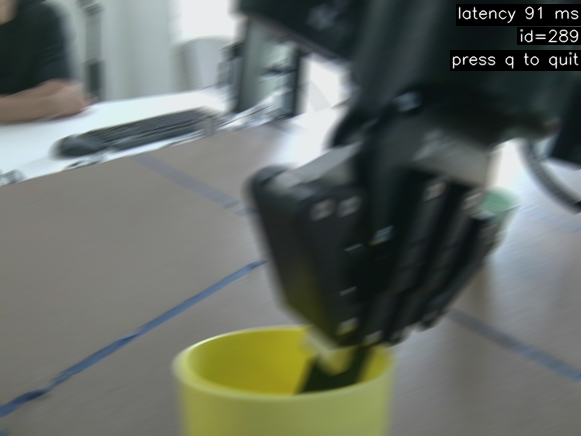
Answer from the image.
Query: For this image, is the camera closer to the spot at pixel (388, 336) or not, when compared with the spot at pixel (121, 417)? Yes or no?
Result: Yes.
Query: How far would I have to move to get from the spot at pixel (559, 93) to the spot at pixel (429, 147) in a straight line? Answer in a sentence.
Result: I get 1.7 inches.
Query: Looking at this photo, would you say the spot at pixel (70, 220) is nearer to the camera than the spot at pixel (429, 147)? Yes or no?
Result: No.
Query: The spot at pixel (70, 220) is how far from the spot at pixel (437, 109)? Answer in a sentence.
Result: They're about 21.9 inches apart.
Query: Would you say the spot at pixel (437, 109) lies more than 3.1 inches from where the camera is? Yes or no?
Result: Yes.
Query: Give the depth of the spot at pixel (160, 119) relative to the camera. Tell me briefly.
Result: Roughly 49.7 inches from the viewpoint.
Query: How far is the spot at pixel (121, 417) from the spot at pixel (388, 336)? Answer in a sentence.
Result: I'd say 9.9 inches.
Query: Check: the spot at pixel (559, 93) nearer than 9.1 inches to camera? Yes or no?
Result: Yes.
